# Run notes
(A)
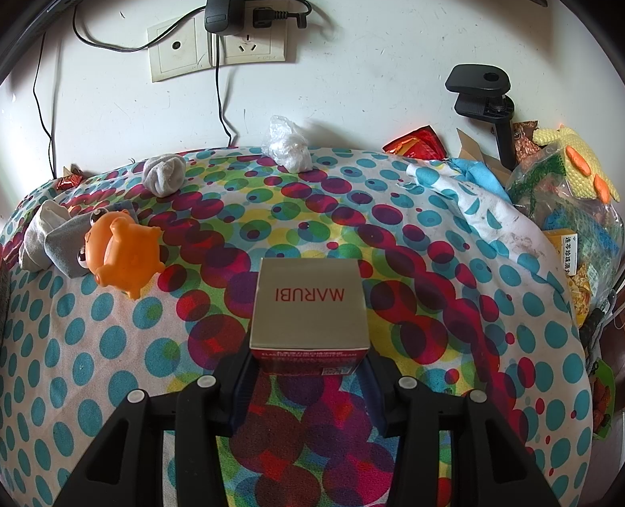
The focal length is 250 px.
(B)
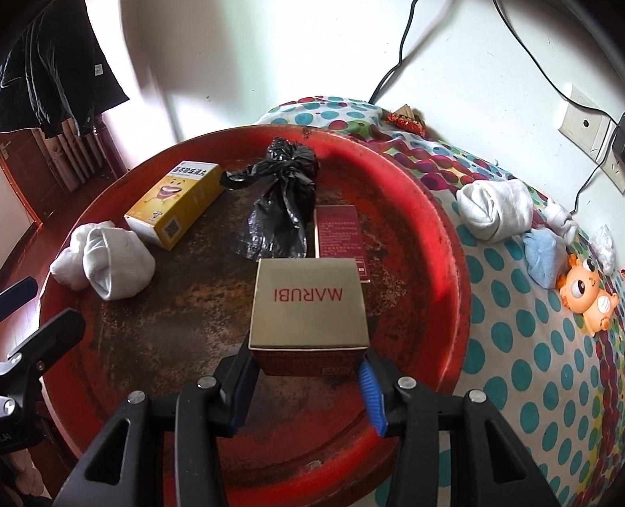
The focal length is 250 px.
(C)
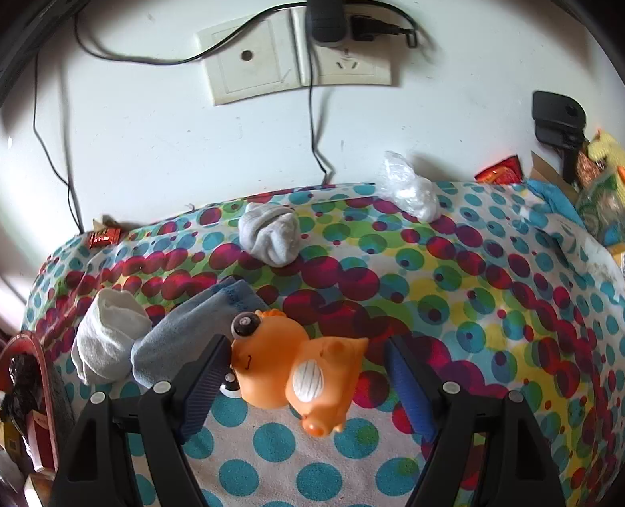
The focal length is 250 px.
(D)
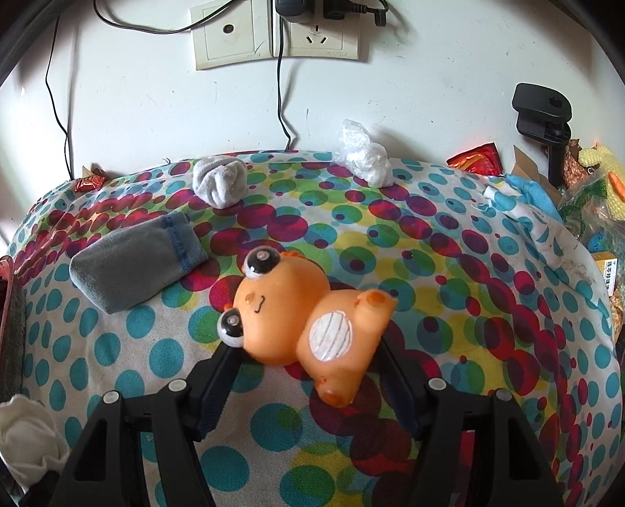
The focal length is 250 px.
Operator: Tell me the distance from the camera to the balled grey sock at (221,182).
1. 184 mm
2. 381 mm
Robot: 1.
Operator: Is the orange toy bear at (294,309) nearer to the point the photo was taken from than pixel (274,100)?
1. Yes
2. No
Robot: 1.
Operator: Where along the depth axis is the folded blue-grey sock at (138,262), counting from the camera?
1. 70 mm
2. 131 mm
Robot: 2.
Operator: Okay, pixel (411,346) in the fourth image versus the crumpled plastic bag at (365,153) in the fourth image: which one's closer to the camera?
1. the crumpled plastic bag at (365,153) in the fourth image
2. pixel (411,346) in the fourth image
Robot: 2.
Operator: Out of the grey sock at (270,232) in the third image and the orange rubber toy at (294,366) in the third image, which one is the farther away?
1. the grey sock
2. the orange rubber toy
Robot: 1.
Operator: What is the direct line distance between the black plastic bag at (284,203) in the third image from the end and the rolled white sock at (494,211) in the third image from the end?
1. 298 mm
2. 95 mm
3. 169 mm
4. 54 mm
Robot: 3.
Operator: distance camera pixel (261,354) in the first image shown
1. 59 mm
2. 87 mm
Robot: 2.
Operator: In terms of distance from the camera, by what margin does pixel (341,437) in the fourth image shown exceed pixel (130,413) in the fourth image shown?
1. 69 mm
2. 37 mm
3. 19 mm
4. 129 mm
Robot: 2.
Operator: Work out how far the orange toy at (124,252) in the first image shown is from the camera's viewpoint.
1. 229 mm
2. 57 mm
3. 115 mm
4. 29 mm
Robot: 3.
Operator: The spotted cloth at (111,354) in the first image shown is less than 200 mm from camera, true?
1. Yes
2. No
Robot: 1.
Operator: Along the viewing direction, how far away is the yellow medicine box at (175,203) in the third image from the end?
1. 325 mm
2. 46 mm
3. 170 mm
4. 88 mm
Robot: 3.
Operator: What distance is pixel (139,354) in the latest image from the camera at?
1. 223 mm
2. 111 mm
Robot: 2.
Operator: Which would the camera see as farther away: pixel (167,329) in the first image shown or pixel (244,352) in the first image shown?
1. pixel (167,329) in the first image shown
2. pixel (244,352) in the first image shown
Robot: 1.
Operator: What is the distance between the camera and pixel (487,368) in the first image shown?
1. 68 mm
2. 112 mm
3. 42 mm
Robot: 2.
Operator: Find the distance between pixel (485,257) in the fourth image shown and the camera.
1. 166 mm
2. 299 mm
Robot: 1.
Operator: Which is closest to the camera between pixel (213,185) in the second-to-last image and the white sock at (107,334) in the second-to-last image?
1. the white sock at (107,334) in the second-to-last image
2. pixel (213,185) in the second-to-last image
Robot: 1.
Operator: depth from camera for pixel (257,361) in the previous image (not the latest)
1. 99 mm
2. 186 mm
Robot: 1.
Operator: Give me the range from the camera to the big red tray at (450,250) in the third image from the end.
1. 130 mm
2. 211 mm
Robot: 1.
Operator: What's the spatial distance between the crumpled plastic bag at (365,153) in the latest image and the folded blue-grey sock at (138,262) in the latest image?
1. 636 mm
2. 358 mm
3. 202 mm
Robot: 3.
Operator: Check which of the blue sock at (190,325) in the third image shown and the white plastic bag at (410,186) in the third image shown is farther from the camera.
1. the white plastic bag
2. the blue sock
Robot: 1.
